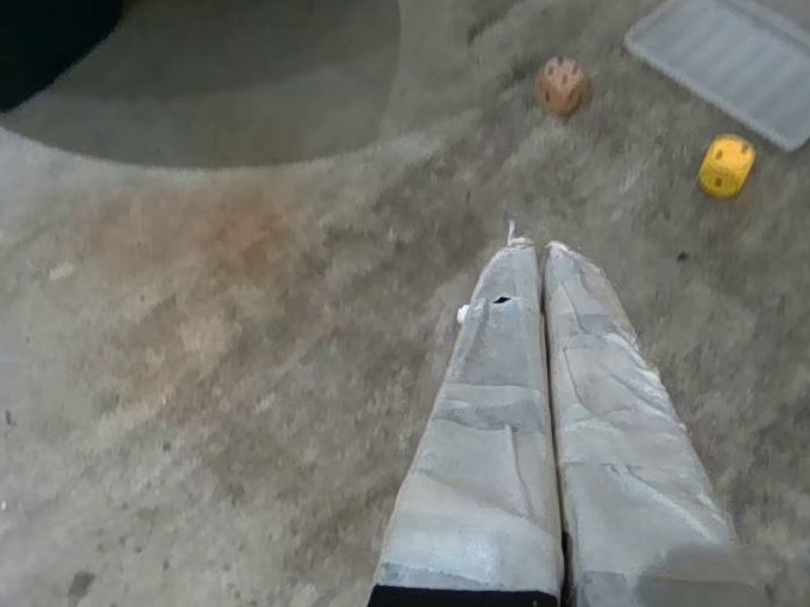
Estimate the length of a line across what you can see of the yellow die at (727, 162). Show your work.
Actual span ≈ 6.8 cm
Edges: (714, 195), (739, 137)
Span in pixels = √((739 − 714)² + (195 − 137)²) = 63 px
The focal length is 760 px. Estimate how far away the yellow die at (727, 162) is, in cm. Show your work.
Depth = focal length × actual span / span in pixels = 760 × 6.8 / 63 = 82.0 cm
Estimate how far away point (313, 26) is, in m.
1.015
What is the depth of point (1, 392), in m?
0.762
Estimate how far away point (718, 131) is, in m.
0.927
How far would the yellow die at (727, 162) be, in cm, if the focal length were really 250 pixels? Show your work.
Depth = focal length × actual span / span in pixels = 250 × 6.8 / 63 = 27.0 cm
